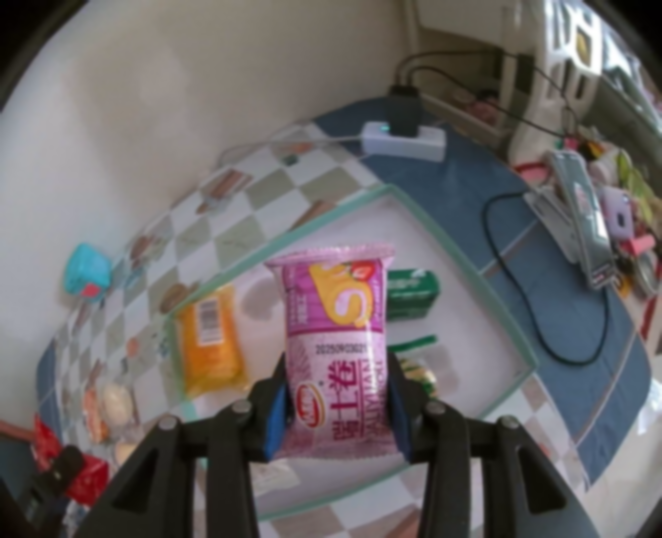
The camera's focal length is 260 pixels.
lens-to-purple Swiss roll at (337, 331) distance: 0.10 m
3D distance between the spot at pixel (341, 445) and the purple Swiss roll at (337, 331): 0.04 m
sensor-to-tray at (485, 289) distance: 0.19 m
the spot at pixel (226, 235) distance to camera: 0.31 m
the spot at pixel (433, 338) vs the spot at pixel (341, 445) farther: The spot at pixel (433, 338)
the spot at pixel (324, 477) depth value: 0.18 m
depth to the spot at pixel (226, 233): 0.31 m
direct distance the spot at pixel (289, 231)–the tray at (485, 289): 0.22 m
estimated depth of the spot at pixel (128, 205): 0.32 m
